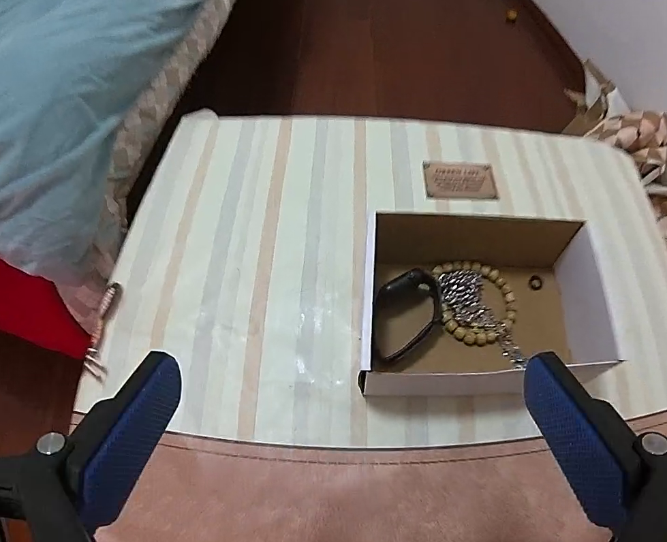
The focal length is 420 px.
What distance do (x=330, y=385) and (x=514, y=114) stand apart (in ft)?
3.66

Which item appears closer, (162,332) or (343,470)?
(343,470)

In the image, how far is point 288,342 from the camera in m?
0.33

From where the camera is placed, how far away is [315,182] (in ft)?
1.34

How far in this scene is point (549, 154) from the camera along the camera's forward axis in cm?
42.0

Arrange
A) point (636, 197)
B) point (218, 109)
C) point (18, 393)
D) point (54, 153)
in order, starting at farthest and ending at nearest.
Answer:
point (218, 109)
point (18, 393)
point (636, 197)
point (54, 153)

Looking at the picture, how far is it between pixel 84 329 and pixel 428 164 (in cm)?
49.4

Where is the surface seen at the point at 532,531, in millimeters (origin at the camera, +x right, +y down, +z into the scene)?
(144, 199, 242)

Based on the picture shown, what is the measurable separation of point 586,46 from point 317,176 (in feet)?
4.24

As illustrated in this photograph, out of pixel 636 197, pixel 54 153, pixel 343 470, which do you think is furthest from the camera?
pixel 636 197

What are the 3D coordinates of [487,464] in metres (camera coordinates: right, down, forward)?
(0.112, 0.146, 0.274)

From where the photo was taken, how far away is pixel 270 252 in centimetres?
37.2

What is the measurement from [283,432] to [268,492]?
0.05m

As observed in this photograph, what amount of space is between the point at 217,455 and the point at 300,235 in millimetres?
203

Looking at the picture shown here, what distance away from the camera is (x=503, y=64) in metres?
1.24

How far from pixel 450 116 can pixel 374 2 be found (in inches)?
31.44

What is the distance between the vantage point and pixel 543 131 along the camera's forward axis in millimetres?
1073

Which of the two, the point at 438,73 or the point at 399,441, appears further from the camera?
the point at 438,73

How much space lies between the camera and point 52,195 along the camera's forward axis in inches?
13.24

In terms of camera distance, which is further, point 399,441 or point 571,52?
point 571,52

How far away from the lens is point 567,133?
0.85m

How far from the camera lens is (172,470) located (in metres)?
0.28

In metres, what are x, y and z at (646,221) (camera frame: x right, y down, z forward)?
(0.351, -0.047, 0.371)
